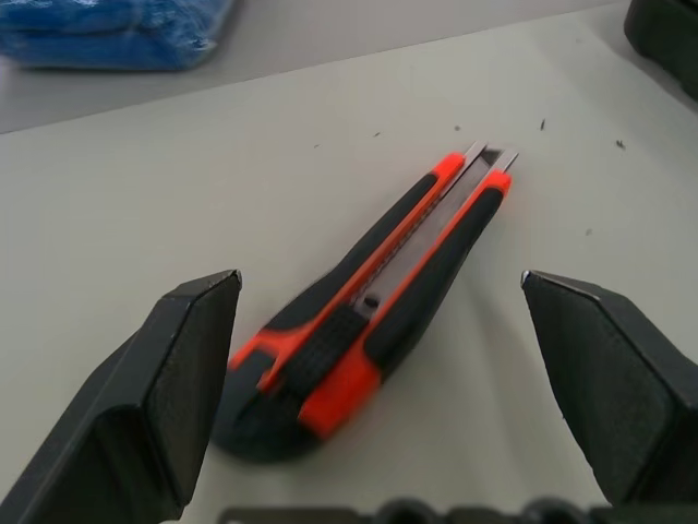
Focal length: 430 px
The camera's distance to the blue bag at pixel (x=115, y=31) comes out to 22.1 cm.
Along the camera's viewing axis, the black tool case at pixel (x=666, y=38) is 19.5 cm out.
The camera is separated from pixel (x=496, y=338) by 13.4 cm.
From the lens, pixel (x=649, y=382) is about 6.1 cm away.
